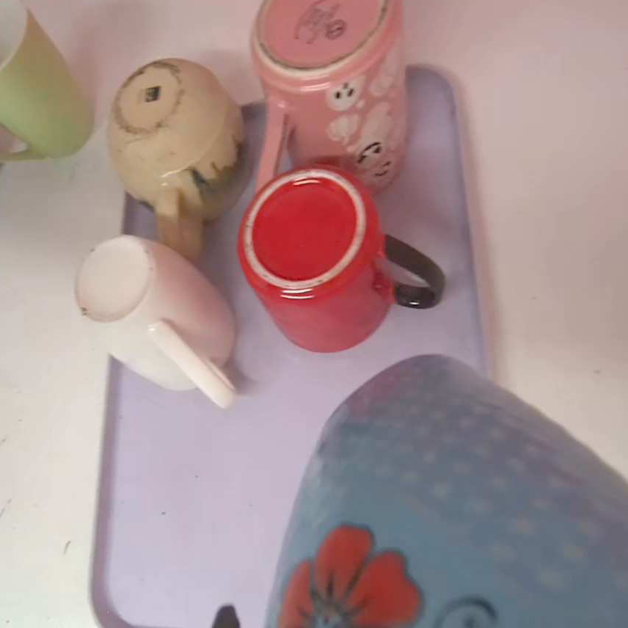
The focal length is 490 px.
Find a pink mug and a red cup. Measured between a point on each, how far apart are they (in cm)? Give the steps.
Pink mug: at (329, 63), depth ≈ 26.0 cm
Red cup: at (314, 246), depth ≈ 27.1 cm
Offset across the image ≈ 8.9 cm
Depth offset = 27.1 − 26.0 = 1.1 cm
Distance = √(offset across the image² + depth offset²) = √(8.9² + 1.1²) = 9.0 cm
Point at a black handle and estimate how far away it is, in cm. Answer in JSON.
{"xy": [402, 252], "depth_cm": 27.2}
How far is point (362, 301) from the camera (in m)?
0.29
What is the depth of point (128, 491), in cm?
36.0
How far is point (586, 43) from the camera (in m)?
0.34
